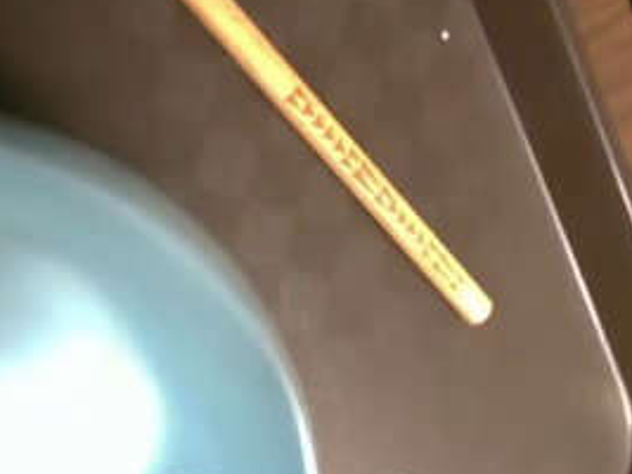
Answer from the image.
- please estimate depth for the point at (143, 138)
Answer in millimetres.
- roughly 153 mm
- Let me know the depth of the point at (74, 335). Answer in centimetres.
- roughly 14.0 cm
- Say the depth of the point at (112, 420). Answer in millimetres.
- roughly 145 mm
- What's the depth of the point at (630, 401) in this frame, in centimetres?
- roughly 22.2 cm
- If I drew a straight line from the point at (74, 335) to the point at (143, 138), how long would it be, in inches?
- roughly 1.6 in
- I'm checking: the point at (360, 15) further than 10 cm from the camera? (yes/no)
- yes
